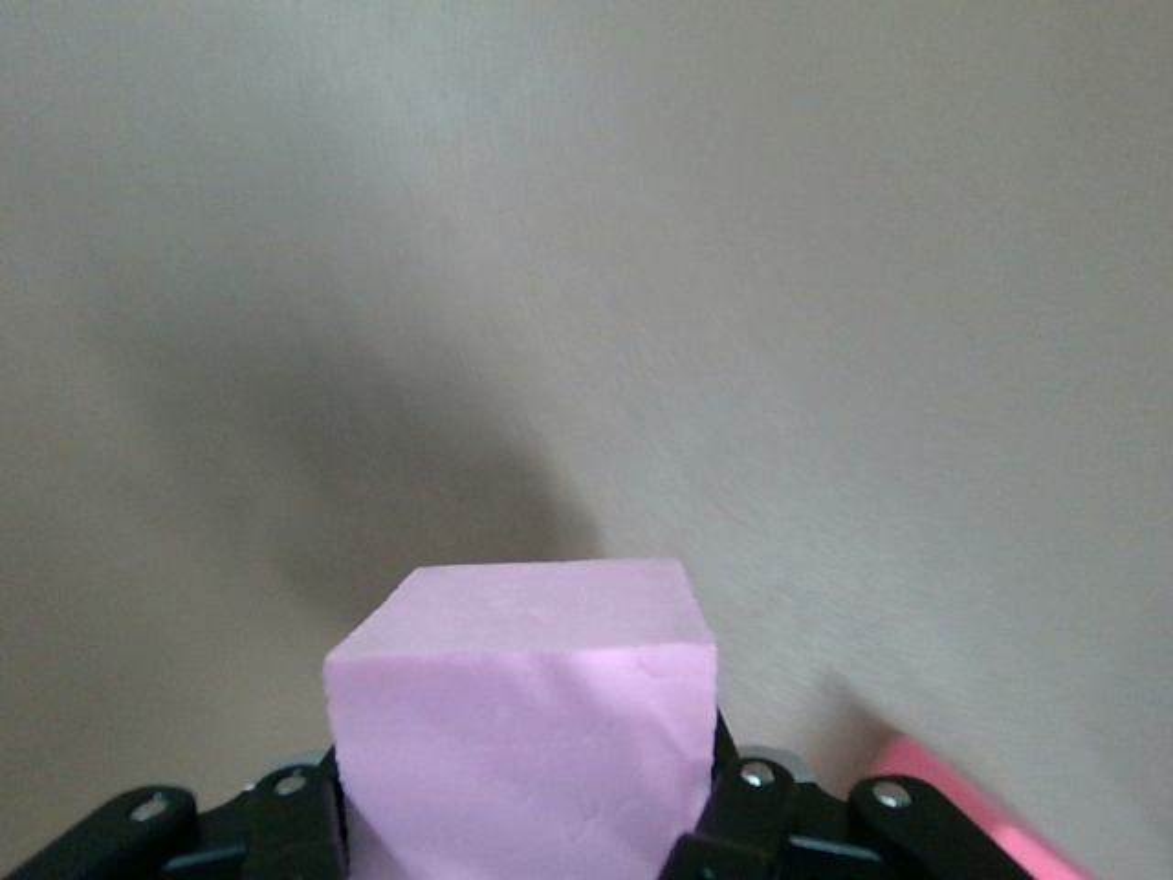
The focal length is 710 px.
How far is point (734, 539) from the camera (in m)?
0.237
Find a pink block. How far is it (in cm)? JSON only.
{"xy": [523, 710], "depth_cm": 10.6}
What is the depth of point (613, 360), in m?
0.236
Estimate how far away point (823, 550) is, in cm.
23.8
